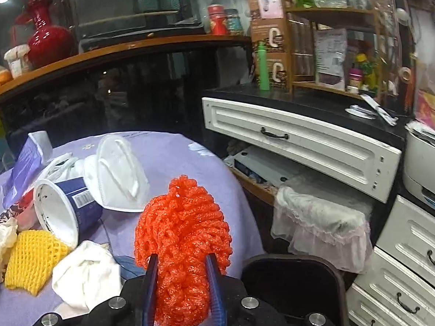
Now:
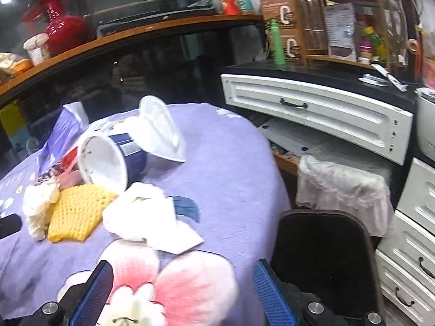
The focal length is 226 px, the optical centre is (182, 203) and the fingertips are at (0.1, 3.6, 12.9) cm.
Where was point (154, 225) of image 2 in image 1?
[98, 292]
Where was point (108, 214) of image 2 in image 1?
[56, 276]
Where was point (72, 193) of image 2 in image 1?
[28, 239]
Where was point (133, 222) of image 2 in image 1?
[78, 287]
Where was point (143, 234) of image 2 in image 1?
[87, 301]
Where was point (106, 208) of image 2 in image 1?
[56, 266]
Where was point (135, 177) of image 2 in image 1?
[91, 227]
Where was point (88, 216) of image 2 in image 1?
[40, 269]
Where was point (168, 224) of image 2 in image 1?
[112, 293]
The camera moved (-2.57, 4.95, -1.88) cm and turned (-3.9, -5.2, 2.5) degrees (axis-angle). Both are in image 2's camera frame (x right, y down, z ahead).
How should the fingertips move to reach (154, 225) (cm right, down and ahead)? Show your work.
Same point in image 1: (98, 292)
Lens distortion: too large to triangulate
Depth by eye ≈ 19.7 cm
Right of the camera = (x − centre x) × depth ÷ focal length = (154 − 182) × 19.7 ÷ 226 = -2.4 cm
Down from the camera = (y − centre y) × depth ÷ focal length = (225 − 203) × 19.7 ÷ 226 = 1.9 cm
From the fingertips = (right, down, depth) − fingertips = (-2.4, 1.9, 19.7) − (0.1, 3.6, 12.9) = (-2.5, -1.7, 6.8) cm
Between the fingers? no
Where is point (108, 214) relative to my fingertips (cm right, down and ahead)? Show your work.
Same point in image 1: (56, 276)
Lens distortion: too large to triangulate
Depth by eye ≈ 22.2 cm
Right of the camera ≈ -7.6 cm
Down from the camera ≈ 1.2 cm
From the fingertips = (right, down, depth) − fingertips = (-7.6, 1.2, 22.2) − (0.1, 3.6, 12.9) = (-7.7, -2.4, 9.3) cm
Between the fingers? no
